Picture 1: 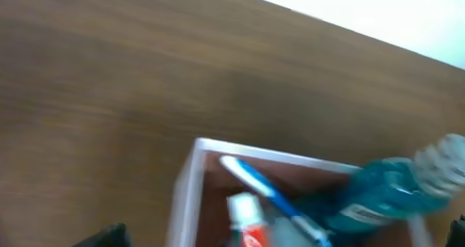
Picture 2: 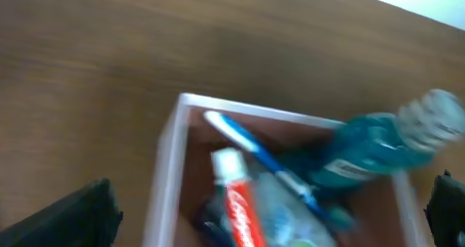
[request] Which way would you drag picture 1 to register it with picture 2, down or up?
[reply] up
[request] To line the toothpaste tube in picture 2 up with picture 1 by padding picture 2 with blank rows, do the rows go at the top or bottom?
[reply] top
